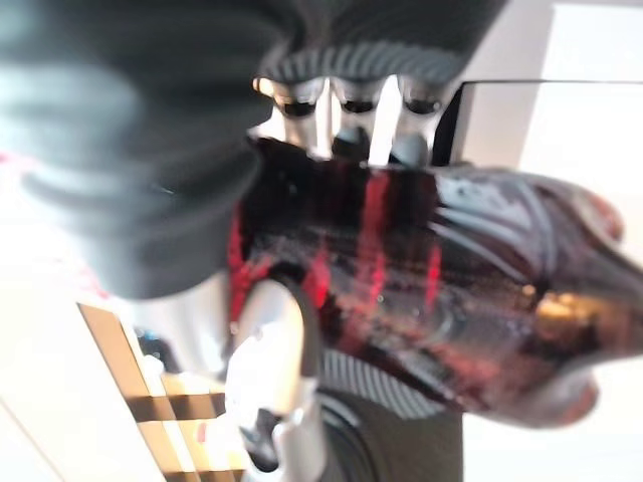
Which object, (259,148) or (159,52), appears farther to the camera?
(259,148)

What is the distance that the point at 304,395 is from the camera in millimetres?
84

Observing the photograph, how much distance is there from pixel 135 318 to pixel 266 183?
0.051 metres

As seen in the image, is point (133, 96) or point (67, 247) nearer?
point (133, 96)

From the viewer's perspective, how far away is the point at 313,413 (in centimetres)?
8.4

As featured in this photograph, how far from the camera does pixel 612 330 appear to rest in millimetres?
82

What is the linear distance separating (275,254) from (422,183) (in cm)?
5.0

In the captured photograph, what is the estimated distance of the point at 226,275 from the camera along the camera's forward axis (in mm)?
75

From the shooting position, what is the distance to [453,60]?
7.3 centimetres

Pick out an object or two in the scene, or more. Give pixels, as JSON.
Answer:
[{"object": "bottle", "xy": [422, 261]}]

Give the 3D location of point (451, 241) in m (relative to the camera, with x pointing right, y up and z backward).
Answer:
(0.042, 0.004, -0.092)

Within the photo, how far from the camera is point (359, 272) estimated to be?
0.094 metres

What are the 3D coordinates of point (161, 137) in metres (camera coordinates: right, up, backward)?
(-0.020, 0.017, -0.044)

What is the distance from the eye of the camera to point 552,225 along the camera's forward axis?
8.7 cm

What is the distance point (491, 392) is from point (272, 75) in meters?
0.104

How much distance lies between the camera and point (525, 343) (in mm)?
88

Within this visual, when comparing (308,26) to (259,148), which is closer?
(308,26)

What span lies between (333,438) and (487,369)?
59mm
